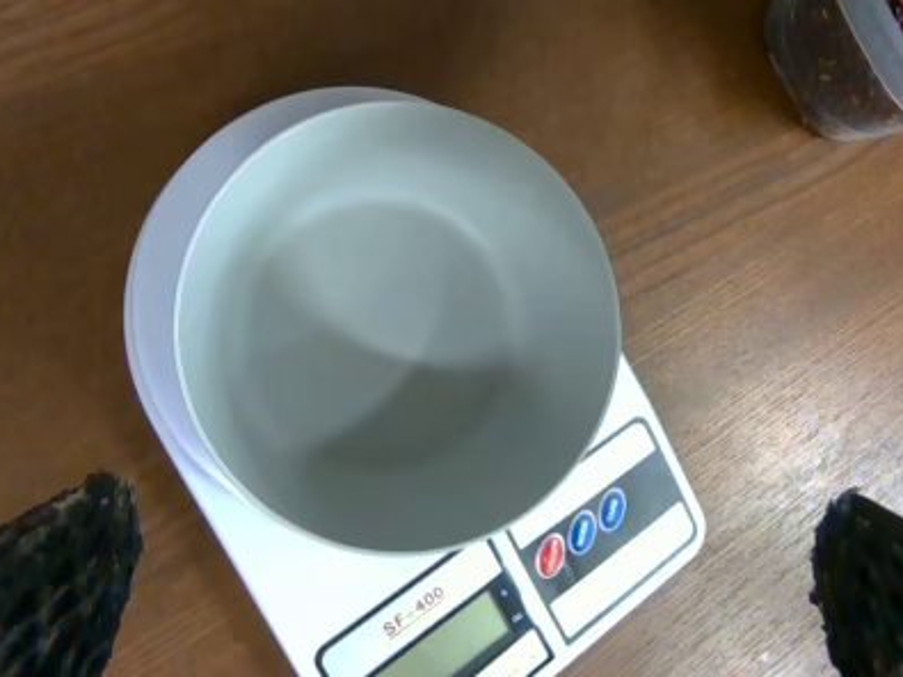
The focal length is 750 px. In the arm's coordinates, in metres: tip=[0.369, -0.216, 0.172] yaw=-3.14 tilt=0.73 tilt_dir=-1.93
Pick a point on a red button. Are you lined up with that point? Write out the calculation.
Red button: pixel (552, 547)
Going straight down, the gripper lands at: (350, 471)
Error right in the picture ≈ 0.077 m
Error up in the picture ≈ -0.028 m
Picture right, in the arm's axes = (cos(yaw), sin(yaw)) = (cos(-3.14), sin(-3.14)) = (-1.000, -0.002)
Picture up, in the arm's axes = (-sin(yaw), cos(yaw)) = (0.002, -1.000)
Move = error right · picture right + error up · picture up = 0.077 · (-1.000, -0.002) + (-0.028) · (0.002, -1.000) = (-0.077, 0.028) m
New position = tip + move = (0.369, -0.216) + (-0.077, 0.028) = (0.292, -0.188) m
Distance to move = √((-0.077)² + 0.028²) = 0.082 m
Lined up (within 0.02 m)? 0.082 ≥ 0.02, so no
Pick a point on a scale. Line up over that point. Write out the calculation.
Scale: pixel (497, 609)
Going straight down, the gripper lands at: (350, 471)
Error right in the picture ≈ 0.057 m
Error up in the picture ≈ -0.048 m
Picture right, in the arm's axes = (cos(yaw), sin(yaw)) = (cos(-3.14), sin(-3.14)) = (-1.000, -0.002)
Picture up, in the arm's axes = (-sin(yaw), cos(yaw)) = (0.002, -1.000)
Move = error right · picture right + error up · picture up = 0.057 · (-1.000, -0.002) + (-0.048) · (0.002, -1.000) = (-0.057, 0.048) m
New position = tip + move = (0.369, -0.216) + (-0.057, 0.048) = (0.312, -0.168) m
Distance to move = √((-0.057)² + 0.048²) = 0.075 m
Lined up before the move (within 0.02 m)? 0.075 ≥ 0.02, so no
